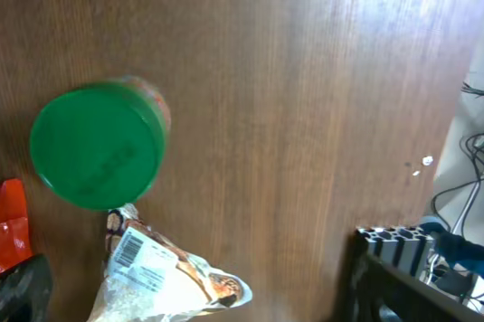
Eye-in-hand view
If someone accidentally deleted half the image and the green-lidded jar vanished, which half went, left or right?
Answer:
left
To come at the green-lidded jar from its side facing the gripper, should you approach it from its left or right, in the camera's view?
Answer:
right
